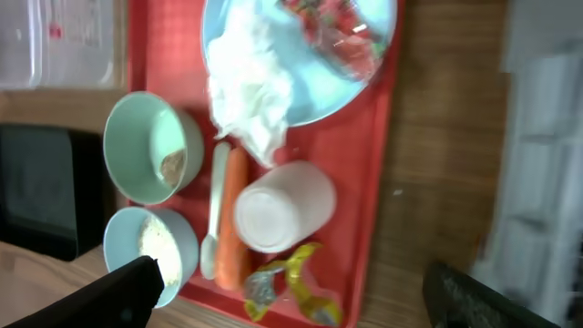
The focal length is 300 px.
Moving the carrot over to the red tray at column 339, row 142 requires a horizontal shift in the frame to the right.
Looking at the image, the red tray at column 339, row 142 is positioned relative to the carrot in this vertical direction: up.
